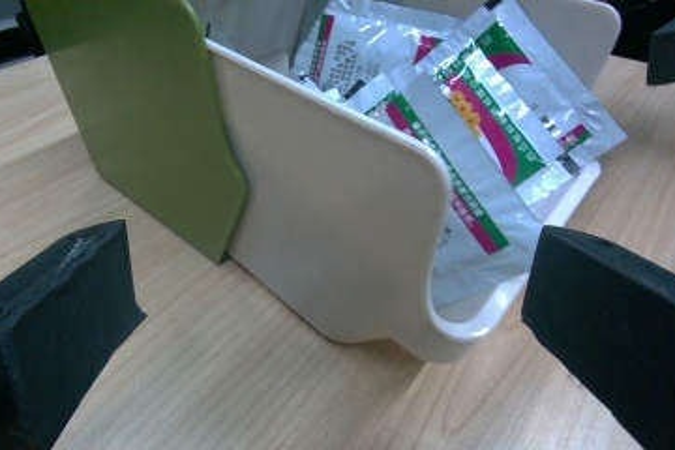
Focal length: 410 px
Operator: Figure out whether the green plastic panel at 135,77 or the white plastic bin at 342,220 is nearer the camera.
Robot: white plastic bin
